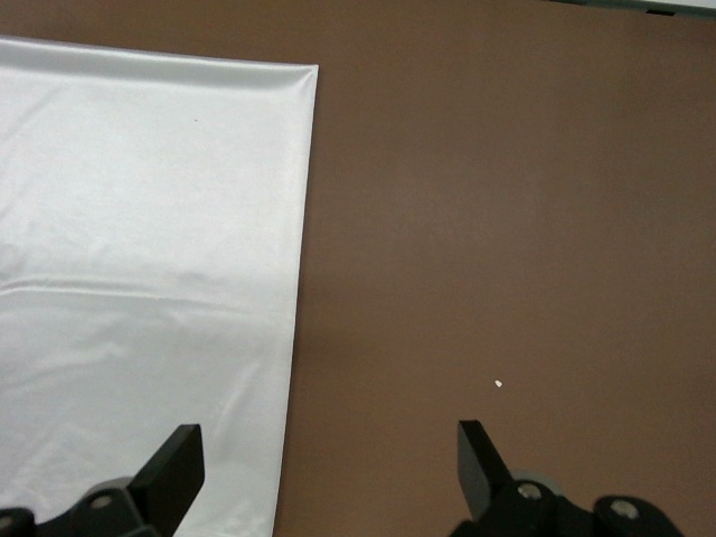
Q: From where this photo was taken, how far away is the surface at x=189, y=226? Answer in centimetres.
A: 59.4 cm.
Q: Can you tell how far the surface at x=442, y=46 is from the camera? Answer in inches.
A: 22.8 in.
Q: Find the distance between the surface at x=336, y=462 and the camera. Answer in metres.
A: 0.619 m.
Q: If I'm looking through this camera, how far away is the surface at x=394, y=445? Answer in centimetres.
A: 61.7 cm.
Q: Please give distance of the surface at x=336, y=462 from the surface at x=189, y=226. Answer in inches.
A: 15.4 in.
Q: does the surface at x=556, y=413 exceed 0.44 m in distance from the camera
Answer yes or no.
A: Yes.
